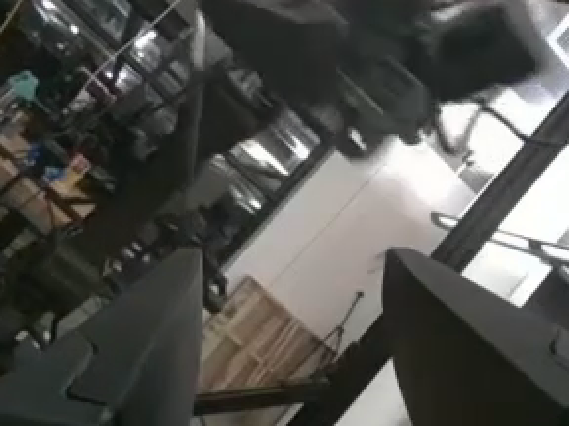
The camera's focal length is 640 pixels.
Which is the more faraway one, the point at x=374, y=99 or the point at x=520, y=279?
Looks like the point at x=520, y=279.
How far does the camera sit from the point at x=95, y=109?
Somewhere near 4.30 m.
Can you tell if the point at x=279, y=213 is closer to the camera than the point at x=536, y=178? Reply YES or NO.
NO.
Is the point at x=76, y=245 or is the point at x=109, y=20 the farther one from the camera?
The point at x=109, y=20 lies farther out.
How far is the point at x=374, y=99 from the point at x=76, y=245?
Estimated: 0.46 m.
